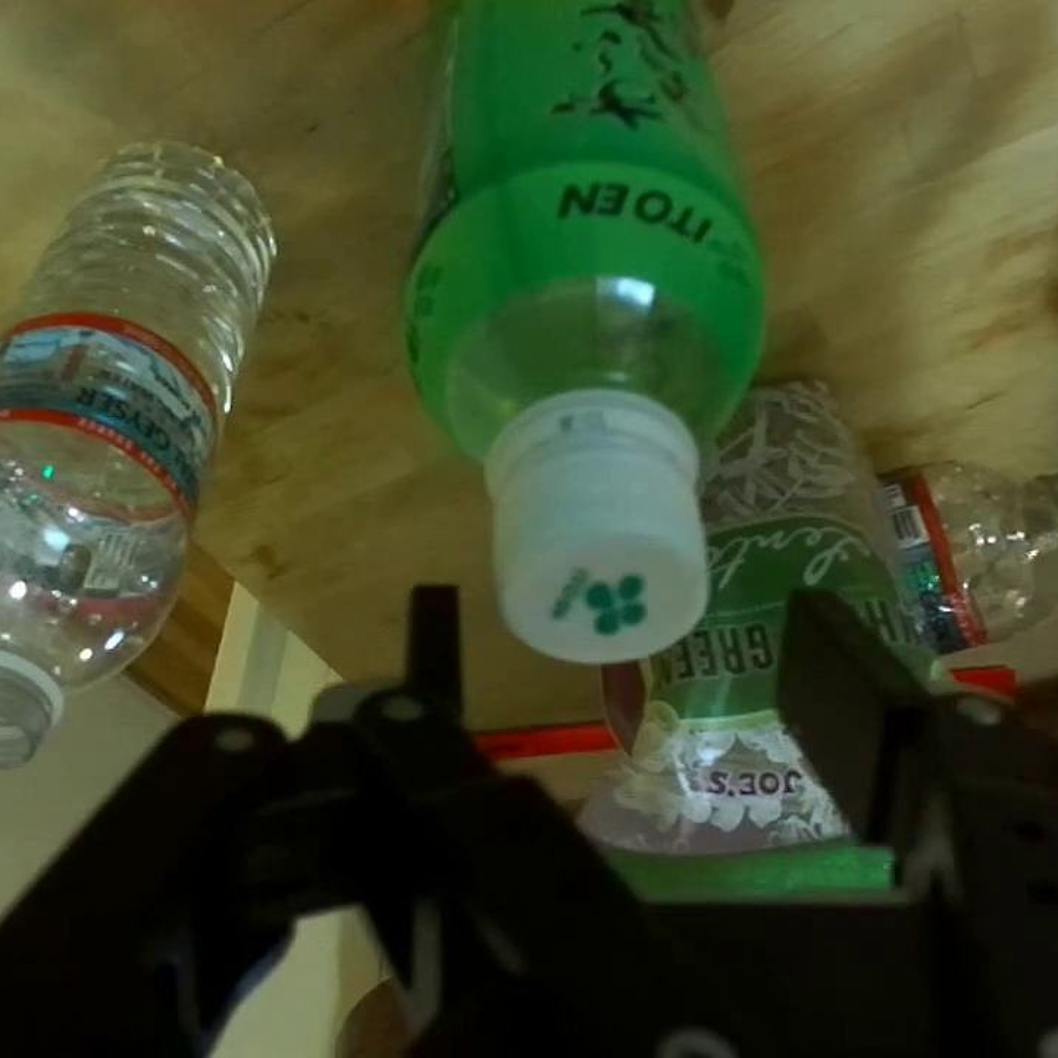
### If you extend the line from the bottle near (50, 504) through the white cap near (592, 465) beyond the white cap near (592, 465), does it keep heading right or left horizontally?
right

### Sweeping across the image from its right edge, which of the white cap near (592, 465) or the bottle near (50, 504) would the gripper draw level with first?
the white cap

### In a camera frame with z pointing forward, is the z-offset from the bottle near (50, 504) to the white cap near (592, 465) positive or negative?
negative

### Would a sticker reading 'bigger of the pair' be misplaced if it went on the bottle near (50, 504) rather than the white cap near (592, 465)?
no

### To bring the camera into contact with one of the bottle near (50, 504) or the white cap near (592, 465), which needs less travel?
the white cap

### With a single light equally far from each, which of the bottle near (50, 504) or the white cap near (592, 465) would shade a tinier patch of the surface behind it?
the white cap

